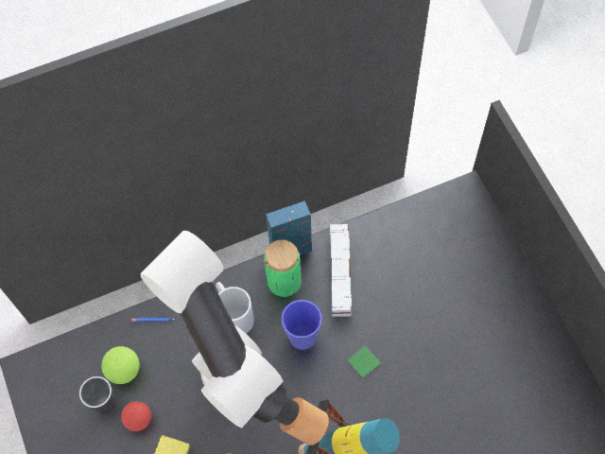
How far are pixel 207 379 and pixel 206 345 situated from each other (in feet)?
1.365

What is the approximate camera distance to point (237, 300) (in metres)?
2.109

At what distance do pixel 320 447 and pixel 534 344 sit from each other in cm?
57.1

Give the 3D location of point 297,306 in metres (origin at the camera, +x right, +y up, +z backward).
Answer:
(-0.011, -0.168, -2.036)

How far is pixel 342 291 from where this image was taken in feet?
6.903

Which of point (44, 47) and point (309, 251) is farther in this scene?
point (44, 47)

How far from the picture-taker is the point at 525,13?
2951mm

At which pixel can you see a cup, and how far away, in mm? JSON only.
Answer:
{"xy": [302, 323], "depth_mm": 2103}

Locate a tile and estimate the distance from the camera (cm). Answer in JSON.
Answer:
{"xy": [364, 361], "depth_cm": 207.2}

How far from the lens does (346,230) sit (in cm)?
216.7

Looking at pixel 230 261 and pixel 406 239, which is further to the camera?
pixel 230 261

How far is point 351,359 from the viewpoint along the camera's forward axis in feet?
6.805

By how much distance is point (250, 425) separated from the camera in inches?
79.64

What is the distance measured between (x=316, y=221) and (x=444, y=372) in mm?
934

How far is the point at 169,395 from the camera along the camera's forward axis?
2.054 metres

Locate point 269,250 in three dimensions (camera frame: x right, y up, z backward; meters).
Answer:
(-0.068, -0.049, -2.026)

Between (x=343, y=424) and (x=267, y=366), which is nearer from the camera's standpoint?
(x=267, y=366)

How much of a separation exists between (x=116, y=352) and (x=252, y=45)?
711 millimetres

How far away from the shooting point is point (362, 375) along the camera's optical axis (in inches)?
81.03
